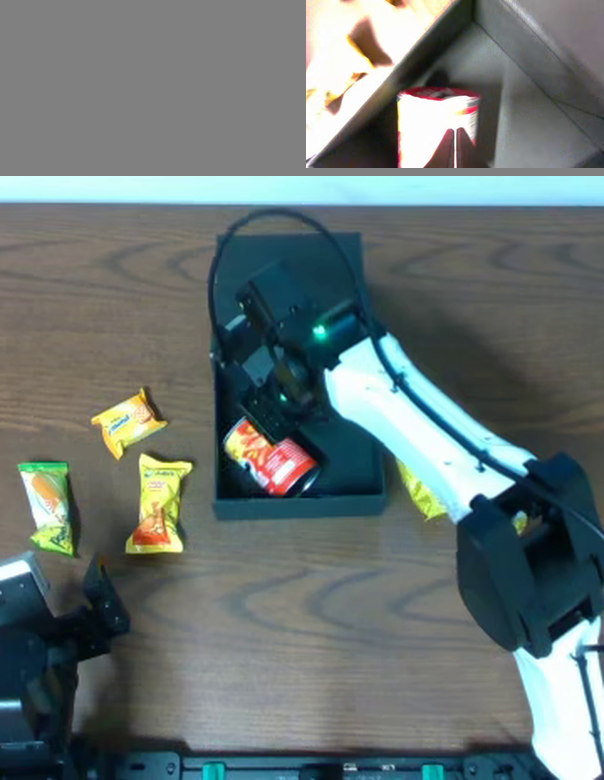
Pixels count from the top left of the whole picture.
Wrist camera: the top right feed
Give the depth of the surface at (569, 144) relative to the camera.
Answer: 16.9 centimetres.
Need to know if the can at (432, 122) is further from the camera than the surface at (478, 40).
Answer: No.
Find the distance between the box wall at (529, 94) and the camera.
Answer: 16.7 centimetres.
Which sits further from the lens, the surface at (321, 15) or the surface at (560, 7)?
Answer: The surface at (321, 15).
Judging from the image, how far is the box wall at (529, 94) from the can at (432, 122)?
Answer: 11.5 centimetres.
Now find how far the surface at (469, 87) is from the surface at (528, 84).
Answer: 6.4 centimetres.
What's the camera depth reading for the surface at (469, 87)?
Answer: 17.2 centimetres.
